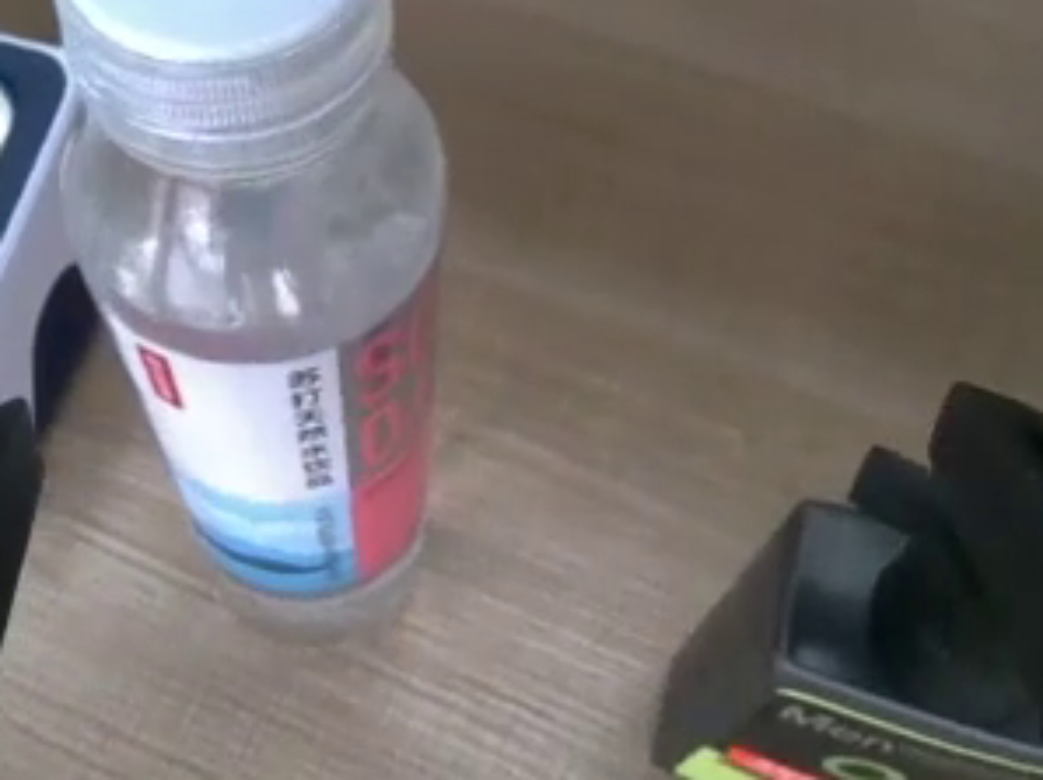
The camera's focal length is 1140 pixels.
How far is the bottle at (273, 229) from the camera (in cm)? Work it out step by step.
Physical size ~ 5.3 cm
Edge pixels: (71, 240), (441, 221)
Size in pixels = sqrt((441 - 71)**2 + (240 - 221)**2) = 370 px
Depth = focal length * physical size / size in pixels = 1140 * 5.3 / 370 = 16.3 cm
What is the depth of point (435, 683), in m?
0.29
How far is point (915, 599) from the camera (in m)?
0.18
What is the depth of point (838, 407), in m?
0.32
